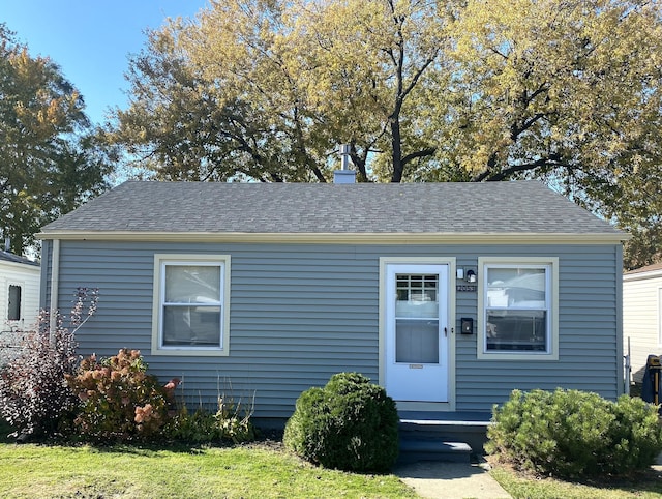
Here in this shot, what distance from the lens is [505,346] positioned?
7945mm

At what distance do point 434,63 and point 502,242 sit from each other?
14540 millimetres

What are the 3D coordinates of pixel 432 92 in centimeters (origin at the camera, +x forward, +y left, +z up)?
(2052, -366, 562)

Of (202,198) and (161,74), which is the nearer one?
(202,198)

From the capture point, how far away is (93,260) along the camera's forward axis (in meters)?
8.10

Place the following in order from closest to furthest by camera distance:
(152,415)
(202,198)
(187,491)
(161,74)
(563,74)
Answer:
(187,491), (152,415), (202,198), (563,74), (161,74)

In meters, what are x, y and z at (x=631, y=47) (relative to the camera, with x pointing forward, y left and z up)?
(16.16, -8.49, 5.71)

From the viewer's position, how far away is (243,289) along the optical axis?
805 centimetres

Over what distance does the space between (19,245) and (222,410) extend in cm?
1994

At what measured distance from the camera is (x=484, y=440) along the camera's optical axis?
7078 mm

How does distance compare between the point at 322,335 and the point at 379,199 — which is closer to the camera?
the point at 322,335

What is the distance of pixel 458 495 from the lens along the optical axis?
5461mm

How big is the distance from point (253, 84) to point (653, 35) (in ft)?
42.1

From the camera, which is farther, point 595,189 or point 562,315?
point 595,189

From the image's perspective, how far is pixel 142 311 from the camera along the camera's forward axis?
8047 mm

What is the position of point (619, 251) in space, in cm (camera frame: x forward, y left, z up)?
(781, -393, -2)

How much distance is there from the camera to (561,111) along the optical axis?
17.4 m

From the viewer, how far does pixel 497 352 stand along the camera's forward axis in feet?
25.8

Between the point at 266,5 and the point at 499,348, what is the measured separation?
18.3 meters

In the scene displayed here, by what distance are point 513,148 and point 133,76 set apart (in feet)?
47.3

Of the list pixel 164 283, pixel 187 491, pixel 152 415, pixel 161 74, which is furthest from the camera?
pixel 161 74

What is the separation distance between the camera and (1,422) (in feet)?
25.5

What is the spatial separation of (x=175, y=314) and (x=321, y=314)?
209 centimetres
